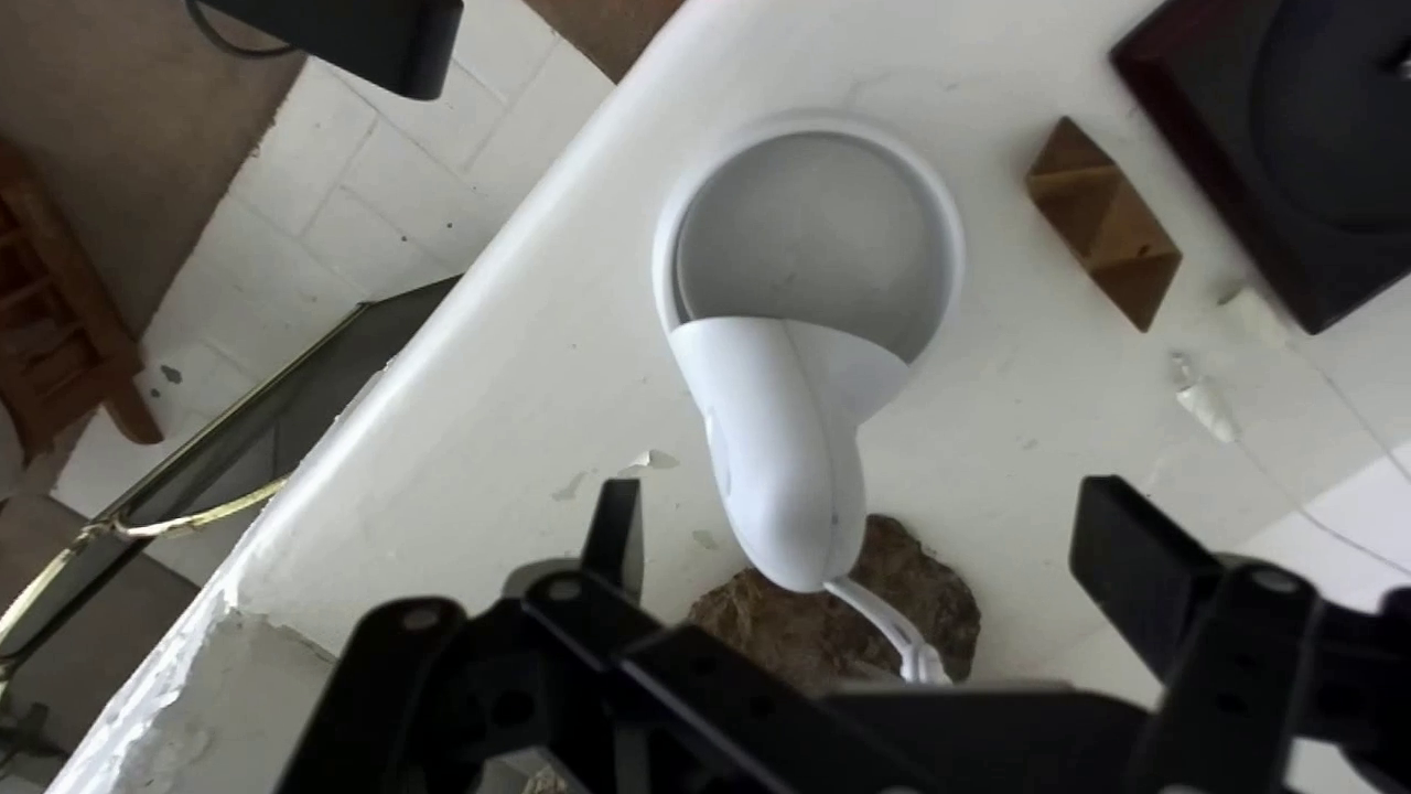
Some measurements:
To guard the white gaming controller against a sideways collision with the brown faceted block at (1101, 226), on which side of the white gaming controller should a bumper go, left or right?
Right.
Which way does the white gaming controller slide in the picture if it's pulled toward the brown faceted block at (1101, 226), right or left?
Right.
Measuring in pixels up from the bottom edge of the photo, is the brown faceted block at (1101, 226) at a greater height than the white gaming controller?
Yes.
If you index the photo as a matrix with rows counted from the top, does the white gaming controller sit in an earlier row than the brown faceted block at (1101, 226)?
No.
